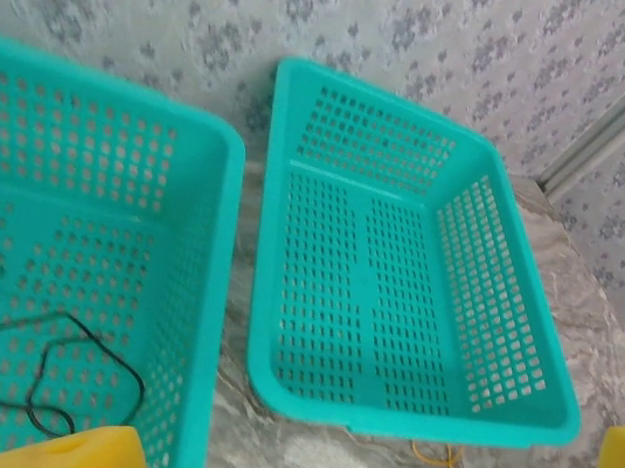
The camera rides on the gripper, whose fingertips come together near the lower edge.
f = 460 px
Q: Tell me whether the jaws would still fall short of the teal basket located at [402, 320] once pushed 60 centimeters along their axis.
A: no
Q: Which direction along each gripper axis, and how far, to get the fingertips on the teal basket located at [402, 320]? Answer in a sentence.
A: Using the gripper's own axes, the move from the fingertips to the teal basket located at [402, 320] is 3.4 centimeters to the right, 16.2 centimeters down and 32.9 centimeters forward.
